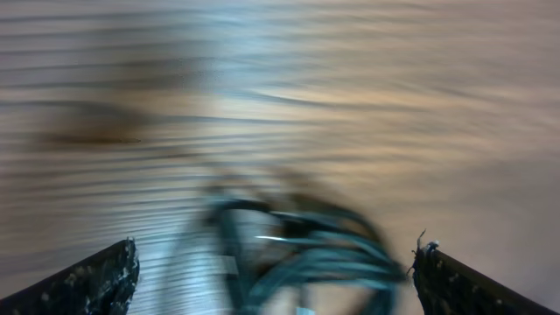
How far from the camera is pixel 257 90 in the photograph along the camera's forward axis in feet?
0.469

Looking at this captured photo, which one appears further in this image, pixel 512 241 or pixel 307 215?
pixel 512 241

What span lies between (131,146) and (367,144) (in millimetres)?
128

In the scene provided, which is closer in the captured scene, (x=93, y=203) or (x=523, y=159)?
(x=93, y=203)

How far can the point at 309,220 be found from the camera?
0.566 feet

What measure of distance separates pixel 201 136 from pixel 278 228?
0.070m

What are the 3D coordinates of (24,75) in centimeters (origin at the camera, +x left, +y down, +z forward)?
(10.2, -3.3, 11.2)

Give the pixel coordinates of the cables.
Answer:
(305, 257)

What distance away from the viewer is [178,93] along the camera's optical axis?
131 millimetres

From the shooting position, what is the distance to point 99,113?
0.123 m

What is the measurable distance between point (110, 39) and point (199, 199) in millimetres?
82

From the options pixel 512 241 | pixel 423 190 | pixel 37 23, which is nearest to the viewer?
pixel 37 23

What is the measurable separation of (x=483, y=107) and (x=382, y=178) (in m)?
0.090

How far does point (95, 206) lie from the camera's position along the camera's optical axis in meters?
0.132

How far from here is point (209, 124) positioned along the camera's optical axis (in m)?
0.140

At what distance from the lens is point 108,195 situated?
5.24 inches

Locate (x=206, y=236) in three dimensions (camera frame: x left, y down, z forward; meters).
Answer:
(0.041, 0.043, 0.154)

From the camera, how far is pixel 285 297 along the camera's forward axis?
183 millimetres
